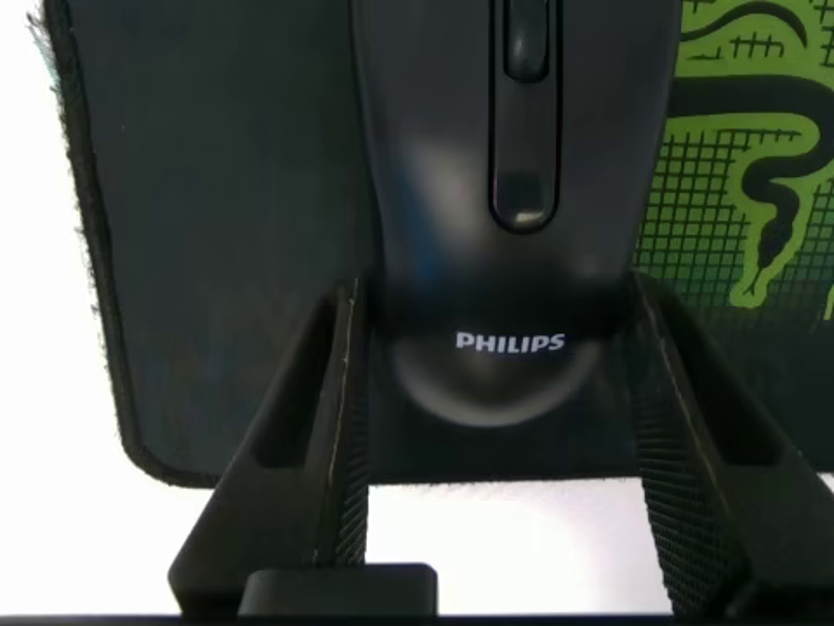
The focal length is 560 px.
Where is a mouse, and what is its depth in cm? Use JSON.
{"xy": [515, 87], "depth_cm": 8.7}
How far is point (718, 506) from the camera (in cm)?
7.3
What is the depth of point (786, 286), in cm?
14.5
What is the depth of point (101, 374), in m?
0.14
